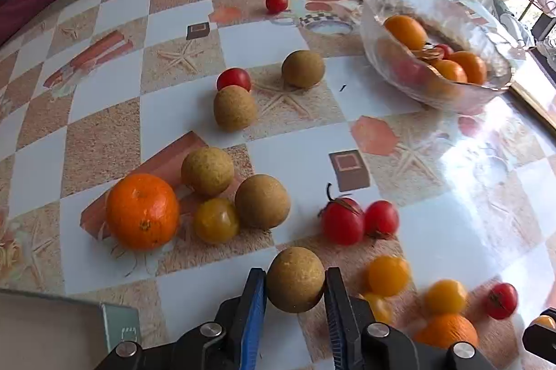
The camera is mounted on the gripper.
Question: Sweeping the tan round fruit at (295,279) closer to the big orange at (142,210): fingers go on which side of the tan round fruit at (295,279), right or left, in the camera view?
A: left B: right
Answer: B

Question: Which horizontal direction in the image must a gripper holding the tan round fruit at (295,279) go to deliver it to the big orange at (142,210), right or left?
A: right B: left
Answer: B

